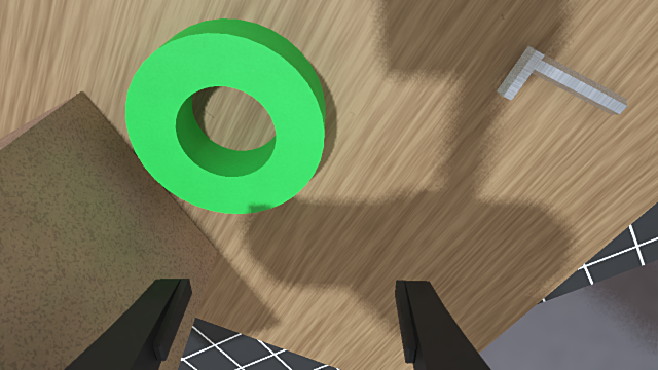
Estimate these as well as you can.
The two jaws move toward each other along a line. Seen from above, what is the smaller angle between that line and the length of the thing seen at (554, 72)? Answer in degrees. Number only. 25
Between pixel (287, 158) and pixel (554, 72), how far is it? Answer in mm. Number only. 91
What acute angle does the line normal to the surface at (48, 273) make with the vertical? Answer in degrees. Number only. 90
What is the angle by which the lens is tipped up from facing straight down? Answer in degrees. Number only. 32
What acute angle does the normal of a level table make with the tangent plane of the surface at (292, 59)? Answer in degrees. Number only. 1
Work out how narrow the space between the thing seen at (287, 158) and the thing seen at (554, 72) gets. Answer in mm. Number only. 58
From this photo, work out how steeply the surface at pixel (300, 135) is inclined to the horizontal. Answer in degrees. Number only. 0
